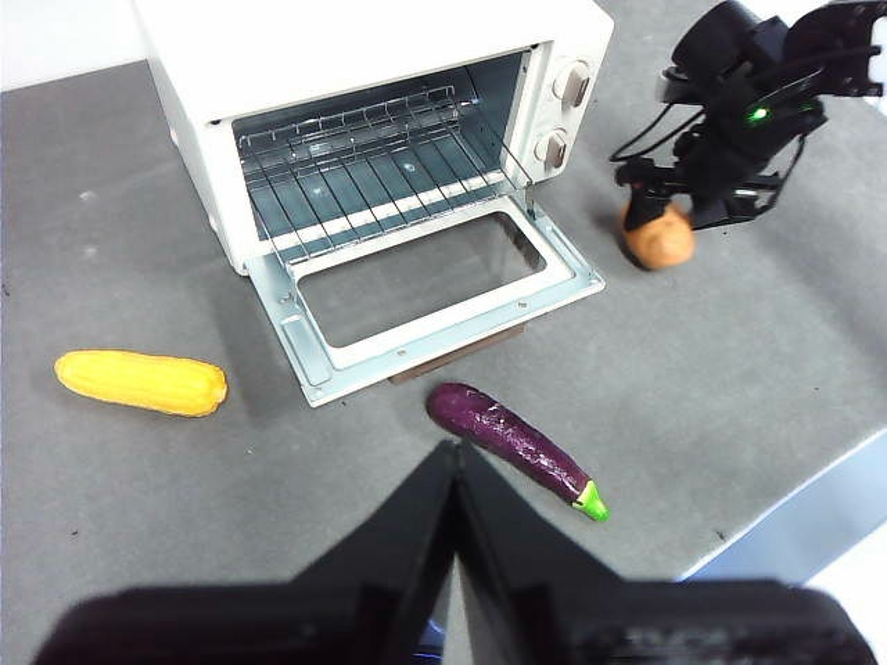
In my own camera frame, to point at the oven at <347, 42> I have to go up.
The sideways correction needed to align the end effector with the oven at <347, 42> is 0.082 m left.
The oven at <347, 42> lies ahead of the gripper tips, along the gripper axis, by 0.422 m.
